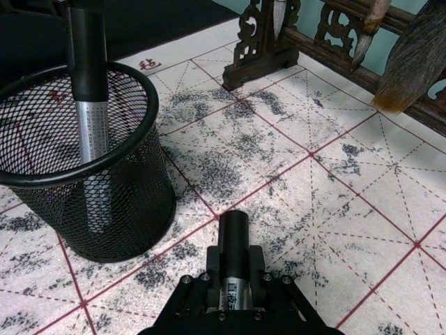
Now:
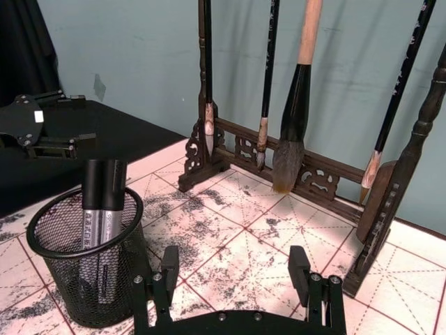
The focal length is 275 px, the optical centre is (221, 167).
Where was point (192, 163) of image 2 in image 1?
[246, 49]
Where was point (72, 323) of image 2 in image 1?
[68, 249]
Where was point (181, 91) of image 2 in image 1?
out of view
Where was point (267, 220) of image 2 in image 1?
[345, 146]
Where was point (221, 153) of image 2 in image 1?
[293, 37]
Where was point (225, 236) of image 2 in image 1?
[281, 162]
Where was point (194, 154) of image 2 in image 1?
[251, 35]
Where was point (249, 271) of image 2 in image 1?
[310, 218]
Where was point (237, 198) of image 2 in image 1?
[304, 108]
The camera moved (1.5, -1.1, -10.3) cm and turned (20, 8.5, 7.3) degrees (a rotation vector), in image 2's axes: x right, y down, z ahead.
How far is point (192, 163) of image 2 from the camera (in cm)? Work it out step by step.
Same point in image 1: (246, 49)
Lens distortion: small
Without the rotation = (246, 49) rotated by (-20, -8.5, -7.3) degrees = (196, 152)
Parallax in y = 152 − 163 = -11 px
Pixels from centre = 152 − 167 = -15 px
Depth = (focal length × move down − pixels from centre × move ahead) / parallax = (275 × (-1.1) − (-15) × (-10.3)) / (-11) = (-302.5 − 154.5) / (-11) = -457 / (-11) = 41.5 cm
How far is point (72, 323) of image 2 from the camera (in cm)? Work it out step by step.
Same point in image 1: (68, 249)
Lens distortion: small
Without the rotation = (68, 249) rotated by (-20, -8.5, -7.3) degrees = (-11, 421)
Parallax in y = 421 − 323 = 98 px
Pixels from centre = 421 − 167 = 254 px
Depth = (focal length × move down − pixels from centre × move ahead) / parallax = (275 × (-1.1) − 254 × (-10.3)) / 98 = (-302.5 − (-2616.2)) / 98 = 2313.7 / 98 = 23.6 cm
